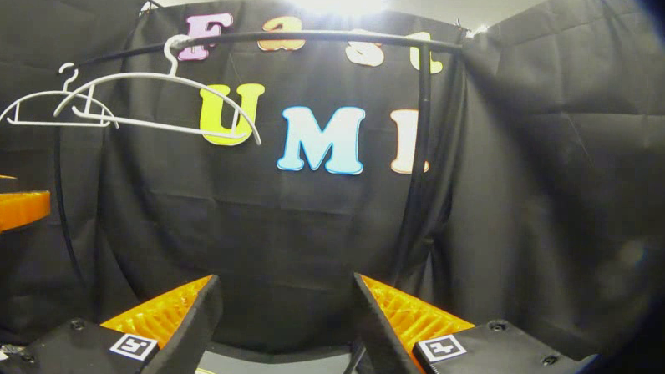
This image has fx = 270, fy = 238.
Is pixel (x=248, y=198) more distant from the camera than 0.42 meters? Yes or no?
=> Yes
